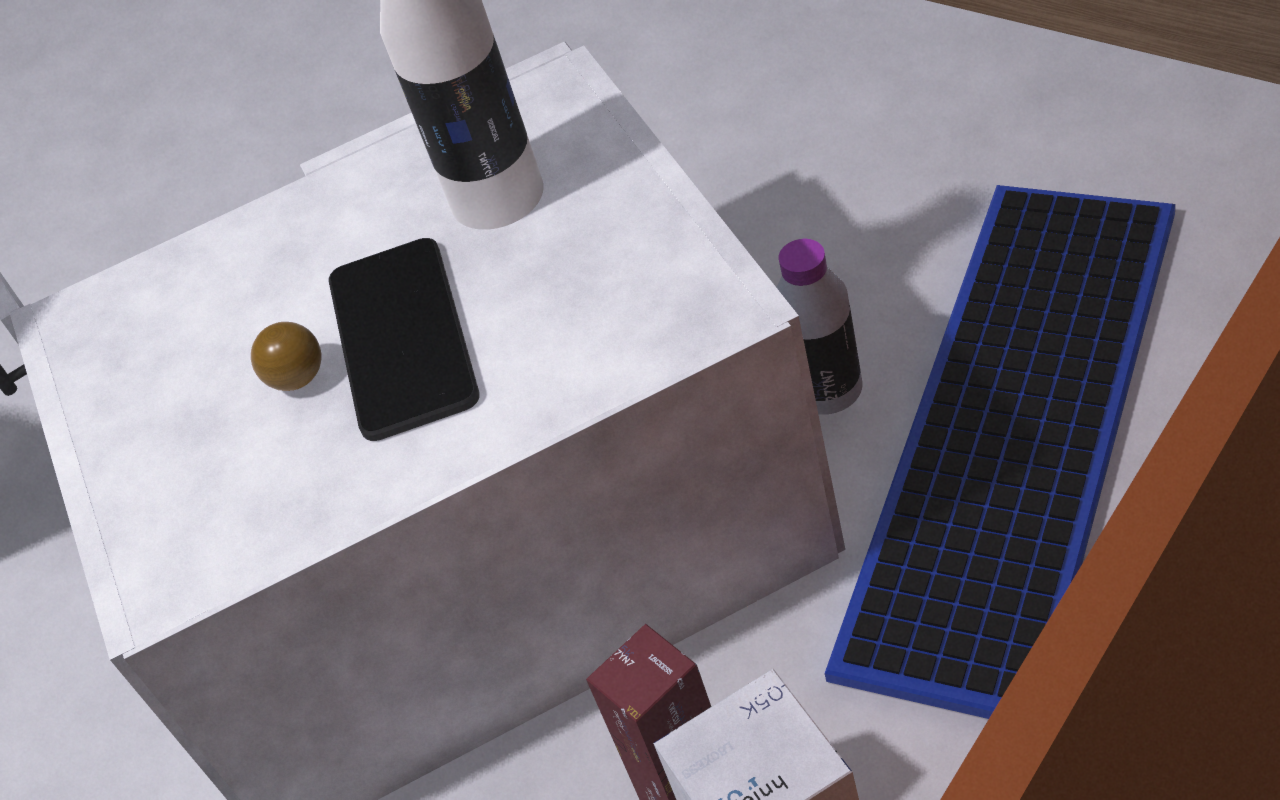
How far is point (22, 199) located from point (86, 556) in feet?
2.317

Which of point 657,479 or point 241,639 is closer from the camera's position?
point 241,639

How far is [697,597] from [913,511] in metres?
0.152

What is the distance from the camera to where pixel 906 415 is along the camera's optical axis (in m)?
1.167

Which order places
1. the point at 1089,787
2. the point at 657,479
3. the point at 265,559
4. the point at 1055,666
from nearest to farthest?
the point at 1055,666
the point at 1089,787
the point at 265,559
the point at 657,479

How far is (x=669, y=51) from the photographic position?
4.848ft

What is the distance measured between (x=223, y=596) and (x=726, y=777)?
0.935ft

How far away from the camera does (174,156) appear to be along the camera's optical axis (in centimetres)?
152.8

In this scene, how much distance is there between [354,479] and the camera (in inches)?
36.53

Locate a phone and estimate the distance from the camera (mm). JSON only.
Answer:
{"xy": [402, 340], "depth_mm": 978}

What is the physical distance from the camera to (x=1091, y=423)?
1.109m

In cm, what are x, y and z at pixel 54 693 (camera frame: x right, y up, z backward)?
(-40.2, -20.1, -116.4)

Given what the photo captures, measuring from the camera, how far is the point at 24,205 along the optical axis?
152.7 centimetres

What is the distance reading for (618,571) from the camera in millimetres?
1012

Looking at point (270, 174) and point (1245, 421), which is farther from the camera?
point (270, 174)

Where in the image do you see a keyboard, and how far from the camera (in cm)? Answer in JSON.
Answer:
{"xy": [1005, 450], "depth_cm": 110.9}

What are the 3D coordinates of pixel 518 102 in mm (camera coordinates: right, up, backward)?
(-79, 194, -1110)

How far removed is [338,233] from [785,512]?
328mm

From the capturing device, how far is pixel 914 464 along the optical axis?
1.117 metres
